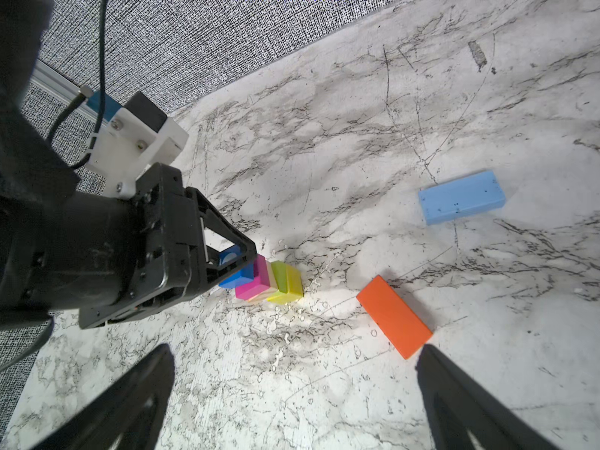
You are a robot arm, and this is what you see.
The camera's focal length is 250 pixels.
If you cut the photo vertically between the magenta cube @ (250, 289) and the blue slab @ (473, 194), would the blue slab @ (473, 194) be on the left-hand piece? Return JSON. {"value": "no"}
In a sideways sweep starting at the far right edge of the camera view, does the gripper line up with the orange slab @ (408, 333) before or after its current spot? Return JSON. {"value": "before"}
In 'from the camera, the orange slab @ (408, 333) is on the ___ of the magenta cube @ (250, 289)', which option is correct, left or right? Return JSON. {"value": "right"}
